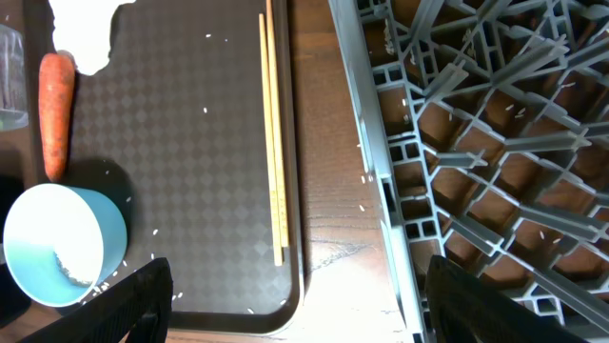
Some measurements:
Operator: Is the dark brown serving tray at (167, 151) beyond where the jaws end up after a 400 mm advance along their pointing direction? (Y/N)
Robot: N
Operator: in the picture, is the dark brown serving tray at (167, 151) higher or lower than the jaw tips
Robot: higher
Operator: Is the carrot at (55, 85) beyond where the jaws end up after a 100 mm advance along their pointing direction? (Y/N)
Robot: Y
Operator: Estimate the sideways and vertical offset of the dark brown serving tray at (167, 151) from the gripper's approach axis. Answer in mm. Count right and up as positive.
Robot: [-140, -45]
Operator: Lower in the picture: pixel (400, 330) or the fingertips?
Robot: pixel (400, 330)
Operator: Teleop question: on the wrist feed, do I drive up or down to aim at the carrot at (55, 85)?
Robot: up
